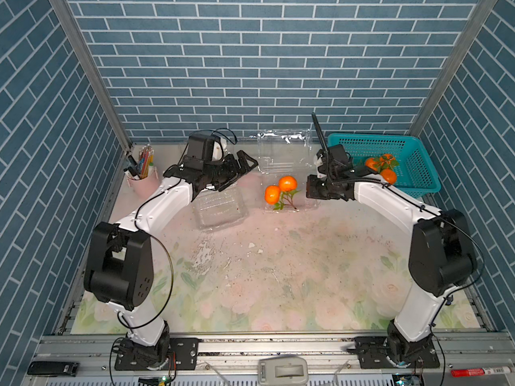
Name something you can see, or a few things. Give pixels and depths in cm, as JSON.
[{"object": "pens in cup", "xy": [138, 169], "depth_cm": 100.1}, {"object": "black device on rail", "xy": [68, 368], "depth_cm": 70.4}, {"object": "grey tape dispenser", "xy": [276, 371], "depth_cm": 70.5}, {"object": "pink pen cup", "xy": [140, 187], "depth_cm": 100.9}]
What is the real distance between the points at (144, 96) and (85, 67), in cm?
20.3
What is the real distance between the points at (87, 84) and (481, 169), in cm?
128.2
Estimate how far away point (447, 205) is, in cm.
103.7
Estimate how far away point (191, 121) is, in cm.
118.3
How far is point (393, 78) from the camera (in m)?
1.04
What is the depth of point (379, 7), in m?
0.86
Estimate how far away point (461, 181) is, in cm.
96.0
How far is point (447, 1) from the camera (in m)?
0.85
